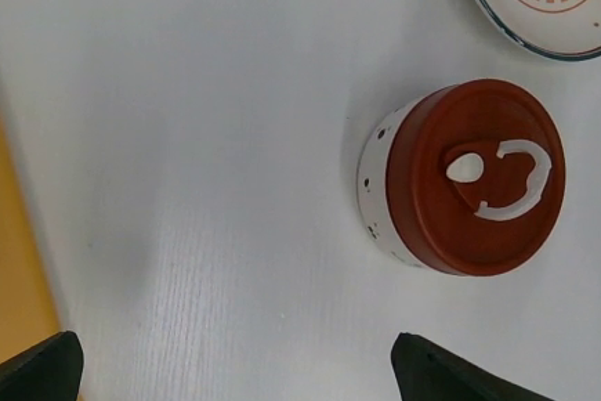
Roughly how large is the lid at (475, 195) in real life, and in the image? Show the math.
Actual size ≈ 11.0 cm
Opposite edges: (475, 80), (475, 274)
Size in pixels = 274 - 80 = 194 px
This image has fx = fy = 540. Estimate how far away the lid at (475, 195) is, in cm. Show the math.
Distance = focal length · actual size / size in pixels = 540 · 11.0 / 194 = 30.6 cm
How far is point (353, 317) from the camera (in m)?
0.363
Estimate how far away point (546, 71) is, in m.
0.394
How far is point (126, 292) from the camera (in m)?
0.314
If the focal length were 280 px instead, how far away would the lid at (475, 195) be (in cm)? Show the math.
Distance = focal length · actual size / size in pixels = 280 · 11.0 / 194 = 15.9 cm
